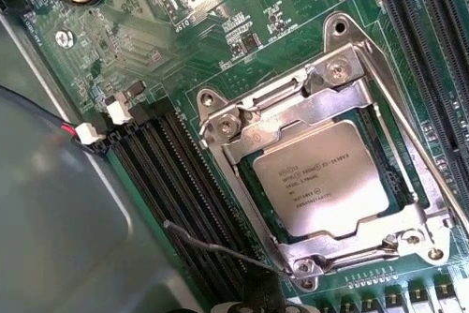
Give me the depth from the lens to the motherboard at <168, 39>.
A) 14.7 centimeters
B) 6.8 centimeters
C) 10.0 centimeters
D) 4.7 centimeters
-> A
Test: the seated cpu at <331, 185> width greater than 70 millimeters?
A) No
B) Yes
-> A
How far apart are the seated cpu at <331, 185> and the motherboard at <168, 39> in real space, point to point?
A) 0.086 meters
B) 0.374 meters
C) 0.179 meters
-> A
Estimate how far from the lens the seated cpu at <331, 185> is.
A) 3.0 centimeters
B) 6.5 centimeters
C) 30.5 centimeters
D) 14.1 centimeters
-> D
